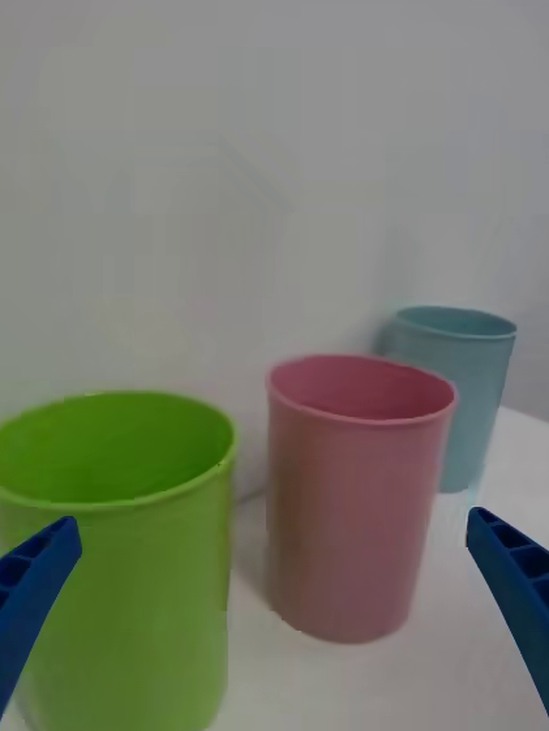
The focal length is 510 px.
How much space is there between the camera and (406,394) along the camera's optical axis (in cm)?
49.9

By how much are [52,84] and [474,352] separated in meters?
0.512

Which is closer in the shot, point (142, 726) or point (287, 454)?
point (142, 726)

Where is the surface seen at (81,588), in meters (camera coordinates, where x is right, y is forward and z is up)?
(-0.107, 0.279, -0.124)

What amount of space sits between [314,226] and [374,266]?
0.127 meters

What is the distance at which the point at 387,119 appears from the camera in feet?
2.085

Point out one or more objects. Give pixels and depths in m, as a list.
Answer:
- pink bin (354, 524): 0.404 m
- light blue bin (463, 366): 0.632 m

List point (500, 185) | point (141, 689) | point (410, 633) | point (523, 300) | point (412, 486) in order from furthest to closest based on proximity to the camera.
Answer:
point (523, 300), point (500, 185), point (410, 633), point (412, 486), point (141, 689)

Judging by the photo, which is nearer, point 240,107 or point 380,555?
point 380,555

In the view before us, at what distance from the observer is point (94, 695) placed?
1.014 feet

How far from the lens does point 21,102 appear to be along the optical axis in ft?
1.255

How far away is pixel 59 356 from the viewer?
0.448 meters

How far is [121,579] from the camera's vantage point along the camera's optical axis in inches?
11.02

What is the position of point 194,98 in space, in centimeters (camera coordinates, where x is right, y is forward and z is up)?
(-7.2, 46.8, 24.1)

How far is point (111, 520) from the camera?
0.263m

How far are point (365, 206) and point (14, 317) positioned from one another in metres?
0.430

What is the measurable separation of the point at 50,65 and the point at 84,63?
0.088 feet

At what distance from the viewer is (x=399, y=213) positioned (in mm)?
696
